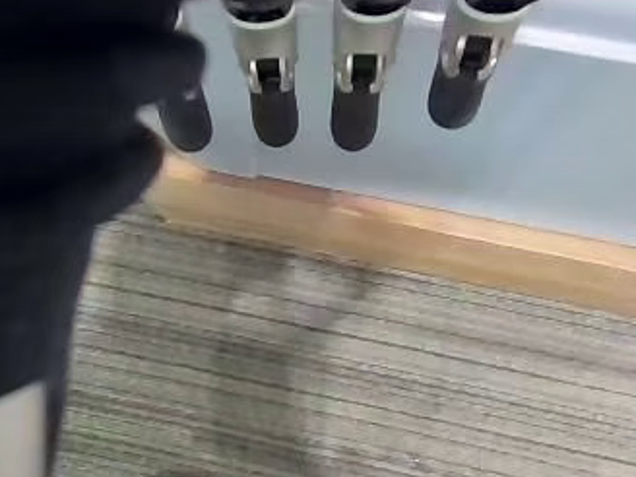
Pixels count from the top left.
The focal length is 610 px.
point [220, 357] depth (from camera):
553mm
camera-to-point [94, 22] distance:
59mm
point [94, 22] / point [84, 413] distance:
536mm
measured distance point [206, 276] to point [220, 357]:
75mm
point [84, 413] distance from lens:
530mm
